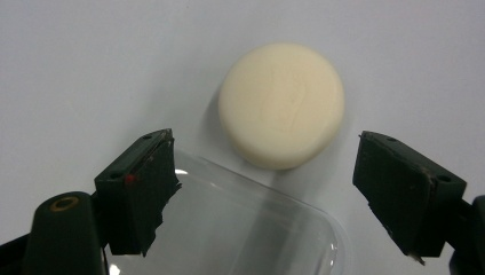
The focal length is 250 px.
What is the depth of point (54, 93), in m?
0.180
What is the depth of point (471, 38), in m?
0.162
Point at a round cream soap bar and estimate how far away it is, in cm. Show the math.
Position in the image: (281, 94)
Edge pixels: (230, 138), (333, 70)
Size in pixels = sqrt((333 - 230)^2 + (138 - 70)^2) = 123 px
Real size ≈ 6.2 cm
Depth = focal length * real size / size in pixels = 250 * 6.2 / 123 = 12.6 cm
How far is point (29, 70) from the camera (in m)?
0.187
